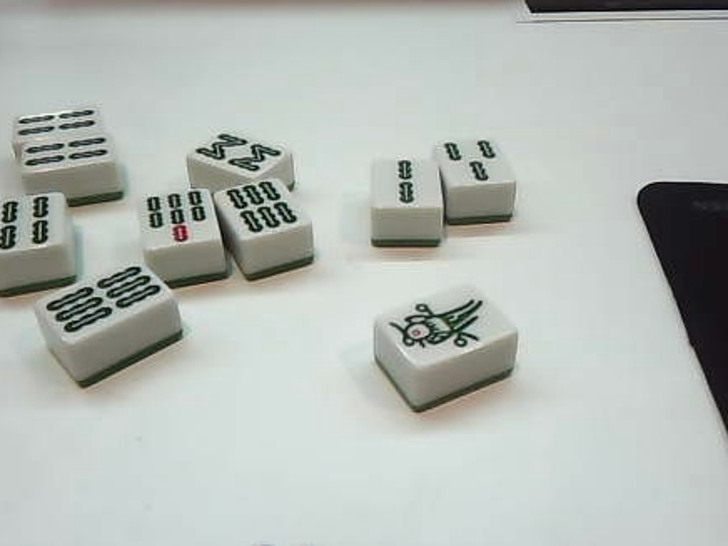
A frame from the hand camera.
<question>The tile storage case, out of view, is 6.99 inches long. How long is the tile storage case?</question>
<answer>6.99 inches</answer>
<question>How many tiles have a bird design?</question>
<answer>There is one tile with a bird design.</answer>
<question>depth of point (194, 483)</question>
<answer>Maybe 244 mm.</answer>
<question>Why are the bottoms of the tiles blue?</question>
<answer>The bottoms of the tiles are green, not blue.</answer>
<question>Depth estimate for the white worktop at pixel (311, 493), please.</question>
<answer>Maybe 241 mm.</answer>
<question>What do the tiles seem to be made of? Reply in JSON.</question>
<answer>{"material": "plastic"}</answer>
